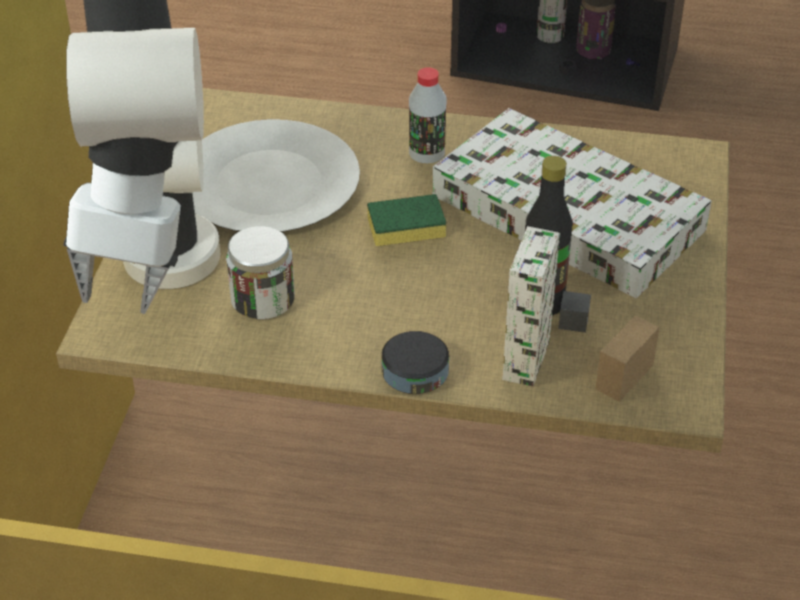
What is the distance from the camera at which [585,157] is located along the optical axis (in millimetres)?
2090

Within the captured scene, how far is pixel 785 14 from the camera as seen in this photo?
3.861 metres

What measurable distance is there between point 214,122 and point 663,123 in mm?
1564

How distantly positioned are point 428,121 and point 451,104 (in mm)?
1463

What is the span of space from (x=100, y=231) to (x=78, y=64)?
0.538ft

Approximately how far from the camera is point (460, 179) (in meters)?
2.054

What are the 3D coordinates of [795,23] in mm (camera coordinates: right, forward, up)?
(1032, 3829, 722)

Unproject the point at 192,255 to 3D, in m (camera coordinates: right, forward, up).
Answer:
(-0.278, 1.966, 0.060)

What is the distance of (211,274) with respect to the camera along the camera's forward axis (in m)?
1.990

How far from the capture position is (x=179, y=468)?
2716mm

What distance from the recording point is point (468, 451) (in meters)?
2.746

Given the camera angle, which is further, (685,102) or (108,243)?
(685,102)

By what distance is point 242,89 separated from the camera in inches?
142.17

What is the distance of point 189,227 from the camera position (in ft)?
6.398

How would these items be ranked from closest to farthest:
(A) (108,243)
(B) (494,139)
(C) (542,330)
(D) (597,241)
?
(A) (108,243) < (C) (542,330) < (D) (597,241) < (B) (494,139)

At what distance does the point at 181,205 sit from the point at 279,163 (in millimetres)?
281

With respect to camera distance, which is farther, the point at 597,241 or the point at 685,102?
the point at 685,102
